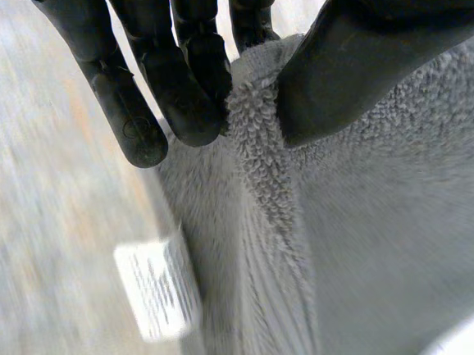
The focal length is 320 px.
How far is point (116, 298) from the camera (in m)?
0.473
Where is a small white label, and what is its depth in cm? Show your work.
Location: (158, 290)
Edge pixels: (147, 241), (174, 337)
Size in the image = √((174 - 147)² + (337 - 241)²) = 100 px
Physical size ≈ 14.7 cm
Distance = focal length × physical size / size in the image = 320 × 14.7 / 100 = 47.0 cm
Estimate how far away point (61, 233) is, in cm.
48.0
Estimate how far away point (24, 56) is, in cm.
53.1
